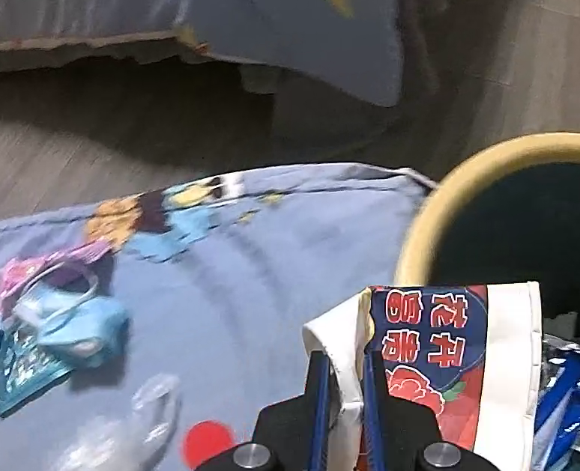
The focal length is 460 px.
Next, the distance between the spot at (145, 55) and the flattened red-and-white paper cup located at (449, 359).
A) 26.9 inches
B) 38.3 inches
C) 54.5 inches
A) 26.9 inches
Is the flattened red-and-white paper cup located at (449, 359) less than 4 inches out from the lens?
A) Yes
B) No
B) No
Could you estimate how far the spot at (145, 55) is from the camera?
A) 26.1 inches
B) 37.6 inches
A) 26.1 inches
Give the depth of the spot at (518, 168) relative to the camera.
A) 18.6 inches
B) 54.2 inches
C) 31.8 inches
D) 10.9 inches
D) 10.9 inches
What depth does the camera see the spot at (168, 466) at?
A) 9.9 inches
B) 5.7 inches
A) 9.9 inches
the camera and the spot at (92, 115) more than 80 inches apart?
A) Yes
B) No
B) No
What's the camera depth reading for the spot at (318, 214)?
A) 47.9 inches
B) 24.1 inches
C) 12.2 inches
C) 12.2 inches
